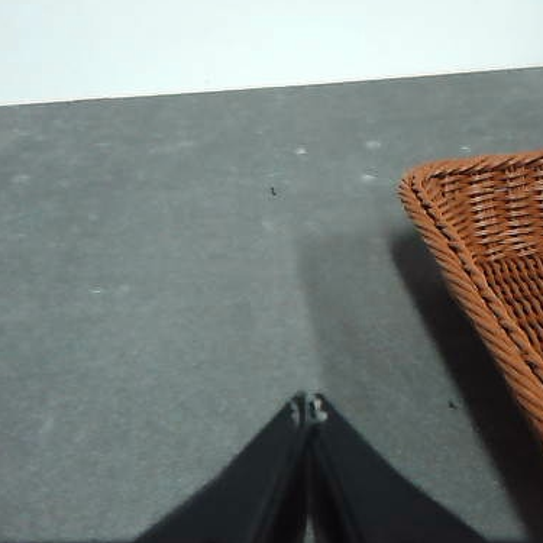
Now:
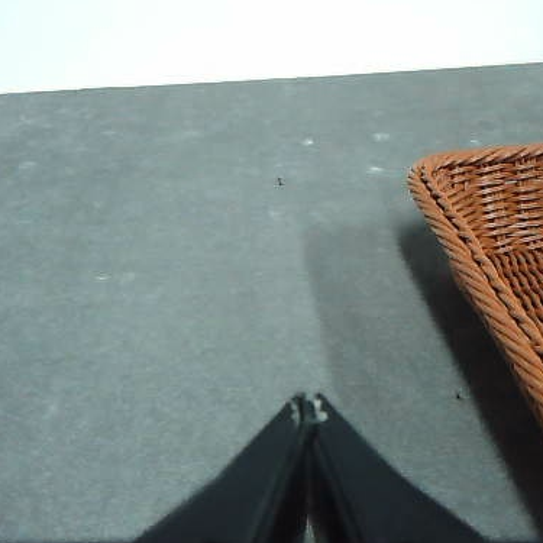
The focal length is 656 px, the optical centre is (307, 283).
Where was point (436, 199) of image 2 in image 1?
[427, 208]
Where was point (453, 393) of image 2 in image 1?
[446, 401]
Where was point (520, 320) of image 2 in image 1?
[509, 329]
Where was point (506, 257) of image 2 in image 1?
[497, 264]
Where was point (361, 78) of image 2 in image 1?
[352, 86]
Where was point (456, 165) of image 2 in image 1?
[447, 174]
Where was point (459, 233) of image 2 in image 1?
[449, 243]
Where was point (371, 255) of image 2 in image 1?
[364, 264]
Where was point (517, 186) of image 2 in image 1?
[507, 193]
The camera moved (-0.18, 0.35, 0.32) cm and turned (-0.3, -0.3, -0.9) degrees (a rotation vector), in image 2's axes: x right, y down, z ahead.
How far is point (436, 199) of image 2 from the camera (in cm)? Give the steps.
In image 1: (427, 208)
Lens distortion: small
With the camera's turn undone = (427, 208) rotated by (0.3, 0.3, 0.9) degrees = (432, 206)
Parallax in y = 206 - 199 = 7 px, too small to triangulate
Estimated depth ~ 33.2 cm
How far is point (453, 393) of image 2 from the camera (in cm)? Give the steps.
In image 1: (446, 401)
Lens distortion: small
With the camera's turn undone = (446, 401) rotated by (0.3, 0.3, 0.9) degrees = (448, 400)
Parallax in y = 400 - 393 = 7 px, too small to triangulate
Estimated depth ~ 30.1 cm
